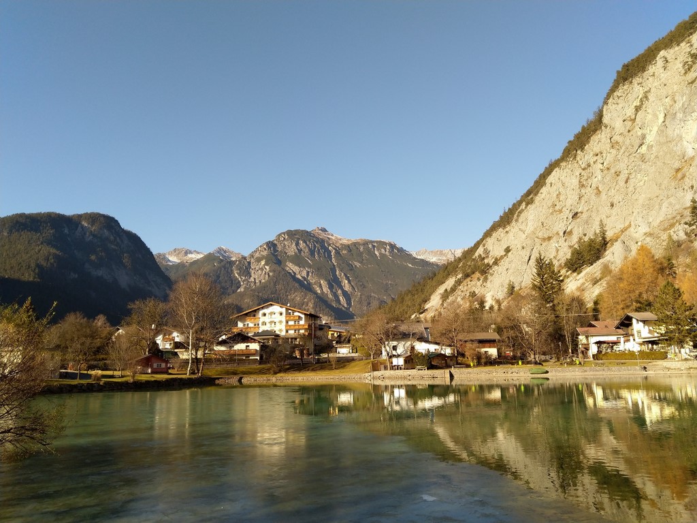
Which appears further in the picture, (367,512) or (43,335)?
(43,335)

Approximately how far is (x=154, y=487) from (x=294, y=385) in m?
56.1

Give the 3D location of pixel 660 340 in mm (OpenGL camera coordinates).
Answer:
(49118, -12480, -76375)

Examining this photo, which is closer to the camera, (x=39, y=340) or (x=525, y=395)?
(x=39, y=340)

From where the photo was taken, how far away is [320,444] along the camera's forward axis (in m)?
26.0

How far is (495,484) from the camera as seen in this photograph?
57.1 feet

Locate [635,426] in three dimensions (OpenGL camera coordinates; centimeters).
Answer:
(1632, -939, -2761)

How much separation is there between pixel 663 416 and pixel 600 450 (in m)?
11.9

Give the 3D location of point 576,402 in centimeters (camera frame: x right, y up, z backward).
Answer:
(1863, -1152, -3959)

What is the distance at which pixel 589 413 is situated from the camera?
33.6 m

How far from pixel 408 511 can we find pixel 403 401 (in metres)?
33.7

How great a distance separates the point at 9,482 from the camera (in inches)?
740

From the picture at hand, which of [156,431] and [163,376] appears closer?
[156,431]

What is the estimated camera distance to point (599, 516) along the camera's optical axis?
13.9m

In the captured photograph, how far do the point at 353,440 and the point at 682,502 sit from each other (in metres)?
16.0

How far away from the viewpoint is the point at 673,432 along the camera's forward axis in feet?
84.1

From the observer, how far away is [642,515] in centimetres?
1388

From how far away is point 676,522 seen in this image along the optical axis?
13.2 metres

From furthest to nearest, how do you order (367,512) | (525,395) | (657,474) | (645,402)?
(525,395)
(645,402)
(657,474)
(367,512)

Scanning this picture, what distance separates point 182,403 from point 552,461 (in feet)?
126

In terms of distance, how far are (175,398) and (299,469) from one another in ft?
126

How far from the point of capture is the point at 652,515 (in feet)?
45.4

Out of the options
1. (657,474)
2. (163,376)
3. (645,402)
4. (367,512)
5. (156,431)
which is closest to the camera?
(367,512)
